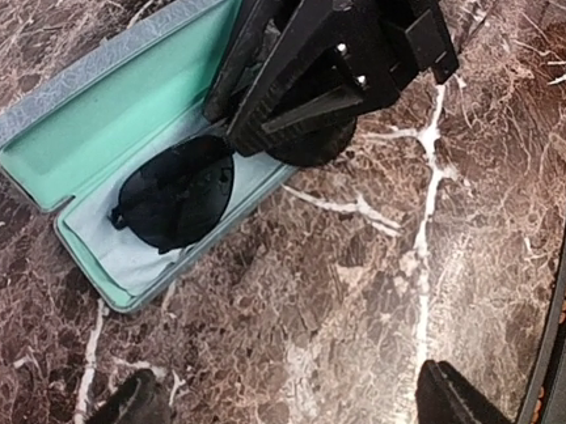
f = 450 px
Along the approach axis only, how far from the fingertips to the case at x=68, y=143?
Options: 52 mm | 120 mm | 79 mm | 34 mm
120 mm

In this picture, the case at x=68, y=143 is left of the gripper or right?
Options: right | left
left

